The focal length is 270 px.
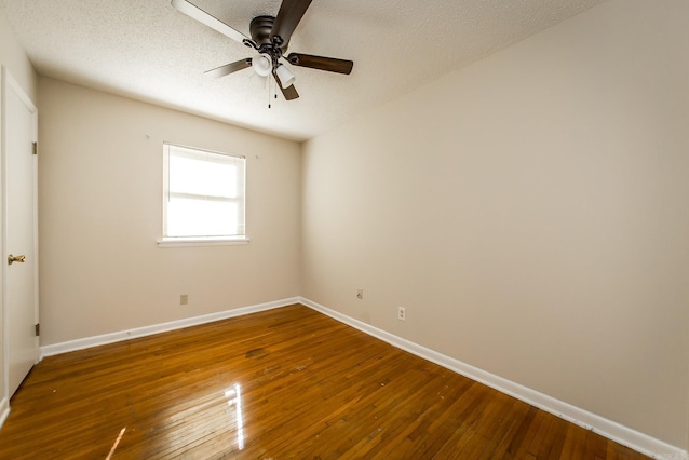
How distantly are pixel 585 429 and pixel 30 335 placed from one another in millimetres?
4092

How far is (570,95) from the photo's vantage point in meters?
1.71

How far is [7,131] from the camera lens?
174 centimetres

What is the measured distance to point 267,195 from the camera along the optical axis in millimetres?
3879

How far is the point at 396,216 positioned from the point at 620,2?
199 centimetres

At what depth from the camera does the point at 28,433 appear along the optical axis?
1557mm

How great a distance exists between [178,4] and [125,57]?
46.7 inches

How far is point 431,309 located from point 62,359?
3.38m

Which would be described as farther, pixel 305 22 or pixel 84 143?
pixel 84 143

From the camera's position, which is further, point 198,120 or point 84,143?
point 198,120

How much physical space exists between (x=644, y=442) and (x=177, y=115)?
466 centimetres

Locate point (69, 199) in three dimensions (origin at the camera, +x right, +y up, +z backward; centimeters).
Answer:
(-260, 29, -254)

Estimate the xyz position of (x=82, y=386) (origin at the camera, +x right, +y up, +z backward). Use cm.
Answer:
(-198, -118, -203)

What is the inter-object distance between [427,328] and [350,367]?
0.79 m

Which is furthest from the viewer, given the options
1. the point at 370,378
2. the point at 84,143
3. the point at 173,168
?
the point at 173,168

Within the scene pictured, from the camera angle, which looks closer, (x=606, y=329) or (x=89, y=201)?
(x=606, y=329)

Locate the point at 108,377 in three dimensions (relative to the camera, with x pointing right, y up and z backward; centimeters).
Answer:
(-189, -118, -215)

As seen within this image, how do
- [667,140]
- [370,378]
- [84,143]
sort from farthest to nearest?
[84,143]
[370,378]
[667,140]

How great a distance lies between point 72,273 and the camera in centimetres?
257

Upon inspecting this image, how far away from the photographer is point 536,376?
185 cm

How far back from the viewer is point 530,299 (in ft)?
6.17

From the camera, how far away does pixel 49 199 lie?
2452 millimetres

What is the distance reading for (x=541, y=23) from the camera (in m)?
1.75
